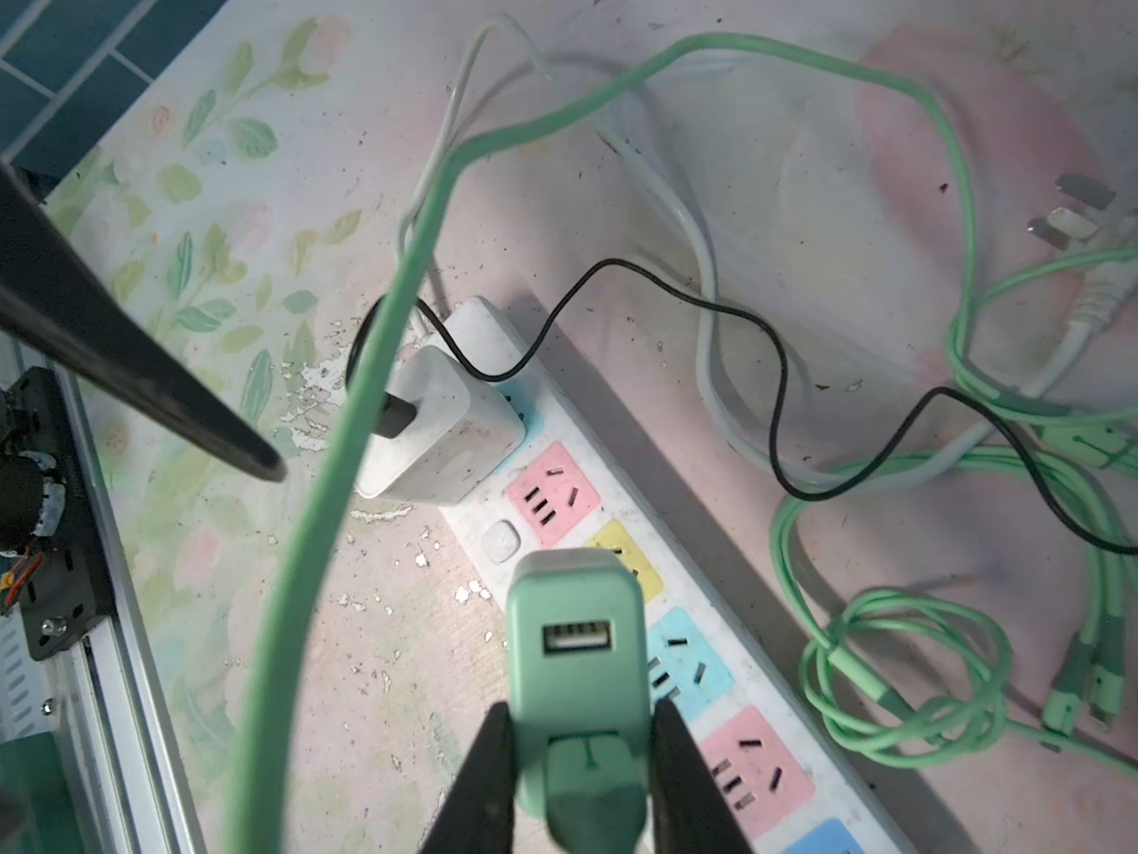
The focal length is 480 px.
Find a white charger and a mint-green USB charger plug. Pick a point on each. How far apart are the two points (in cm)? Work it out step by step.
White charger: pixel (443, 432), depth ≈ 17.3 cm
Mint-green USB charger plug: pixel (576, 625), depth ≈ 8.8 cm
Gap across the image ≈ 5.9 cm
Depth gap = 17.3 − 8.8 = 8.5 cm
Distance = √(gap across the image² + depth gap²) = √(5.9² + 8.5²) = 10.3 cm
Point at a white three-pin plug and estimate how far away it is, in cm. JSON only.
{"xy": [1081, 215], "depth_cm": 19.3}
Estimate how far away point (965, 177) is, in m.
0.214
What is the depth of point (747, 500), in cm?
22.2
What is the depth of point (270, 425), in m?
0.309
